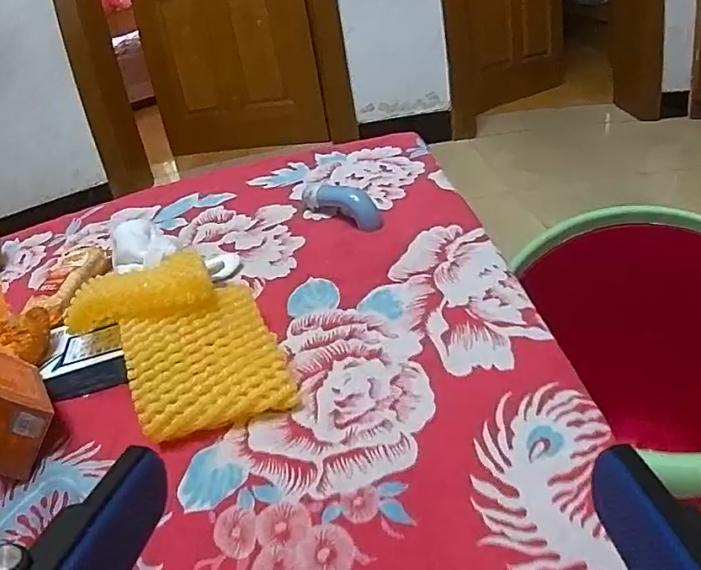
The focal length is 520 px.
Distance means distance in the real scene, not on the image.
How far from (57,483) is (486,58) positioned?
2.254 m

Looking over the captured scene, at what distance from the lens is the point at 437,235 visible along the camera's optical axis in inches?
13.31

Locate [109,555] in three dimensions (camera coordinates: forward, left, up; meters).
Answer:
(0.080, 0.046, -0.050)

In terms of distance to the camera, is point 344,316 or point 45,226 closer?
point 344,316

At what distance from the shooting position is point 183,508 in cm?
19.6

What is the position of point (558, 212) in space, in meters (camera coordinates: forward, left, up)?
(1.388, -0.593, 0.211)

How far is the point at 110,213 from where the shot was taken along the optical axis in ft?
1.546

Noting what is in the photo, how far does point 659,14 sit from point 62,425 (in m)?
2.333

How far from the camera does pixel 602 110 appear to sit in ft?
6.768

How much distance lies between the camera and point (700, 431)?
388mm

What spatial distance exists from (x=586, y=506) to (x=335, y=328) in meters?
0.157

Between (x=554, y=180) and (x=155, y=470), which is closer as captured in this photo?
(x=155, y=470)

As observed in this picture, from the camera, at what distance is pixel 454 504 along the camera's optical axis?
18.1cm

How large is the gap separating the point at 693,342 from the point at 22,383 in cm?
48.0

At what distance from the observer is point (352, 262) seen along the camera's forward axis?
12.93 inches

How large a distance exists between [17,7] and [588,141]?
86.99 inches

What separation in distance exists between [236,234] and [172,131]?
2.082 m

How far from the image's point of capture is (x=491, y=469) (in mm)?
190

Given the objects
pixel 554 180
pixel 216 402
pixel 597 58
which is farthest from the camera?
pixel 597 58

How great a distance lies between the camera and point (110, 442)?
0.231m

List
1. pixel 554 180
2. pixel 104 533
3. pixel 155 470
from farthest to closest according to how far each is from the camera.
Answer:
pixel 554 180, pixel 155 470, pixel 104 533

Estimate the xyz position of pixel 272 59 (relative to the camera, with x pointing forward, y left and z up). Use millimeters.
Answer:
(1915, 320, 900)
